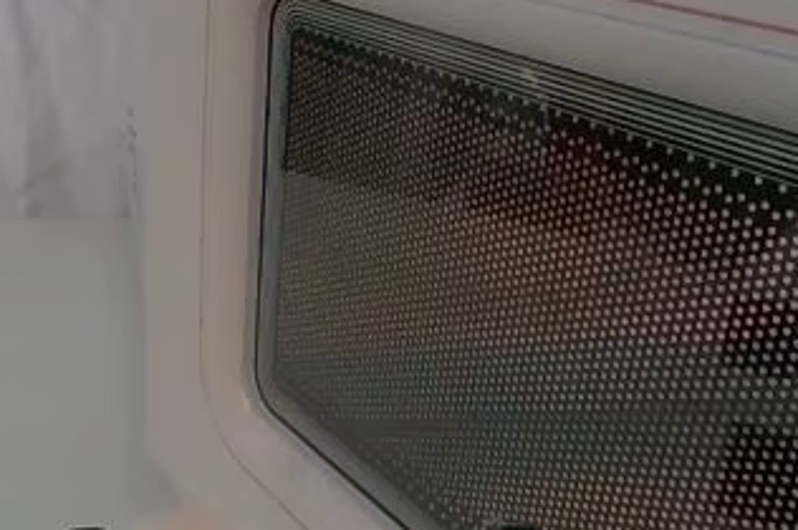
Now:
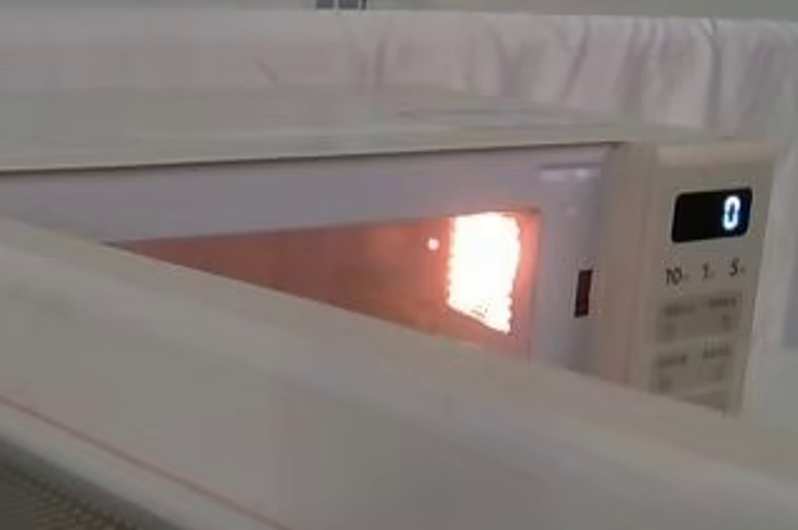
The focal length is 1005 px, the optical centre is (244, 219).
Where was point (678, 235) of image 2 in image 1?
out of view
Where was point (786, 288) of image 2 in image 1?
out of view
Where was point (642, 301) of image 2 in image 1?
out of view
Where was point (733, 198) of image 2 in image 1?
out of view
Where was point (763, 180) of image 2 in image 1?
out of view
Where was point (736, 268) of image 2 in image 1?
out of view
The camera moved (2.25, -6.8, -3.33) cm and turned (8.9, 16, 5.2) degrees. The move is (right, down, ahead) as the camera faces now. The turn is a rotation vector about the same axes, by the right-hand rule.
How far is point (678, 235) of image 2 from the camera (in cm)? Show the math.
Match in image 1: out of view, so can't triangulate
Depth by eye ≈ 46.8 cm
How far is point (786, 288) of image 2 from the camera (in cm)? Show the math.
Match in image 1: out of view, so can't triangulate
Depth by eye ≈ 101.7 cm
